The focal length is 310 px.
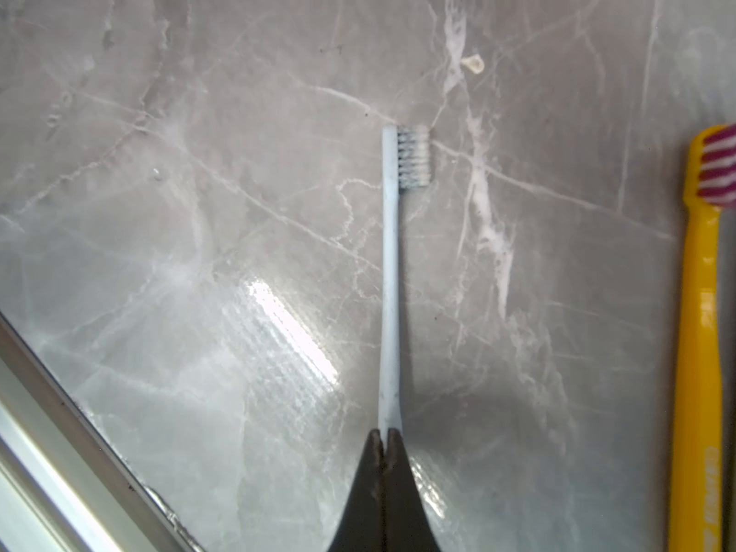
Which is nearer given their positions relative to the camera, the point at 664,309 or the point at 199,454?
the point at 664,309

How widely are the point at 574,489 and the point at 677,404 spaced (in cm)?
4.5

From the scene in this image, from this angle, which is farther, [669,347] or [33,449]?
[33,449]

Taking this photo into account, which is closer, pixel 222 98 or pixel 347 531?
pixel 347 531

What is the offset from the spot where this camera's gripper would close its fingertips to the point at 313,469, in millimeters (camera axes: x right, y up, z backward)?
(-26, -20, -25)

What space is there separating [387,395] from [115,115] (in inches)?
5.77

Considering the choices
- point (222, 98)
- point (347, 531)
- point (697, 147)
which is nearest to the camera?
point (347, 531)

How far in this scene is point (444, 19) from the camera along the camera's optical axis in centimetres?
10.8

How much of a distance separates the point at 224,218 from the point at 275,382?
0.062 m

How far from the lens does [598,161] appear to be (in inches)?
4.08

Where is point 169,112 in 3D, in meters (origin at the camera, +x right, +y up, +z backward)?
(-0.077, 0.059, -0.123)

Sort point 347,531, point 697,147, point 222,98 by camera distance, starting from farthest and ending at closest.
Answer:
point 222,98 → point 697,147 → point 347,531

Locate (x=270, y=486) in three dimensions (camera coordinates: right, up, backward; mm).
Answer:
(-37, -76, -124)

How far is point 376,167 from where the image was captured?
0.372 feet

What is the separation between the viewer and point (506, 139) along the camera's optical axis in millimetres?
107

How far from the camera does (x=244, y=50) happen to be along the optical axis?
0.118 m

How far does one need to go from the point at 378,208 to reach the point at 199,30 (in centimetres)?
9.4

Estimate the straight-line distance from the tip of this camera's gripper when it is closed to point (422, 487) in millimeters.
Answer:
35

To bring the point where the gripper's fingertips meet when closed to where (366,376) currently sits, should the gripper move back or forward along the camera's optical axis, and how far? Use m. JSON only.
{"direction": "forward", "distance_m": 0.021}

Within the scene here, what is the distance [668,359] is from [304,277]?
0.133 metres

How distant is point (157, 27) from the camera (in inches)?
4.81

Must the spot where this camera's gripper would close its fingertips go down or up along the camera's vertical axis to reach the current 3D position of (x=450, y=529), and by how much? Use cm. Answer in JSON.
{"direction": "down", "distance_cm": 3.9}

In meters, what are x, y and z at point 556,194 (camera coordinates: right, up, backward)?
(0.067, 0.027, -0.106)

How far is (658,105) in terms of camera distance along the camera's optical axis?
0.330ft

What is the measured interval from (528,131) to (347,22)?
0.076 meters

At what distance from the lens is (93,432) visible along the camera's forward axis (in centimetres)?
13.4

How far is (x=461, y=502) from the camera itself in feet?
0.375
